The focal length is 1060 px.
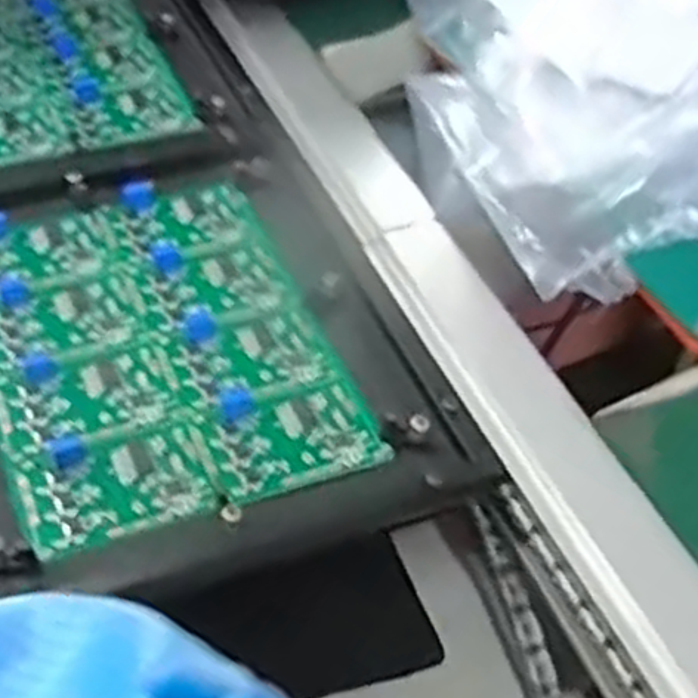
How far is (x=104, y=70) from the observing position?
26.42 inches

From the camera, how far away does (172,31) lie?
70.0cm

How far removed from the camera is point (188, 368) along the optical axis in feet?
1.605

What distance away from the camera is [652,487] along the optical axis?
1.472ft

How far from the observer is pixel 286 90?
0.650 meters

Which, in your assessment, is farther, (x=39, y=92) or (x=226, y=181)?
(x=39, y=92)

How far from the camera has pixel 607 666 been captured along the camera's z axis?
15.98 inches

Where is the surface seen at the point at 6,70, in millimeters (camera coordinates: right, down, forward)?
(-211, -171, 664)

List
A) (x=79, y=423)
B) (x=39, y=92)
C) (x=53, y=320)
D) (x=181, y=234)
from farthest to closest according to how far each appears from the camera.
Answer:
(x=39, y=92), (x=181, y=234), (x=53, y=320), (x=79, y=423)

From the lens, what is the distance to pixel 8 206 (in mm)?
556

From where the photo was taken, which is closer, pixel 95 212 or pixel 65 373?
pixel 65 373

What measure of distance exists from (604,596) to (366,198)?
0.836 feet

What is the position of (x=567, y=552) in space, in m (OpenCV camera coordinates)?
(0.090, 0.084, 0.434)

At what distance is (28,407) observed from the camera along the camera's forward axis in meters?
0.466

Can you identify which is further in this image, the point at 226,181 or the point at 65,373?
the point at 226,181

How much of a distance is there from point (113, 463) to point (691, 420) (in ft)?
0.805

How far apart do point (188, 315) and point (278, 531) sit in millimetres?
136

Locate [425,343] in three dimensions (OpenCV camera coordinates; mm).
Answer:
(36, -2, 504)

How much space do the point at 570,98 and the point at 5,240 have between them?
1.010 ft

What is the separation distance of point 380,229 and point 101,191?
0.499 ft

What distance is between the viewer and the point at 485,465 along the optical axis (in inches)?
17.70

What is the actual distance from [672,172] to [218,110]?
0.856ft

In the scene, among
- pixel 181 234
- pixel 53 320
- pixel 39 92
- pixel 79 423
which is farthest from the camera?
pixel 39 92
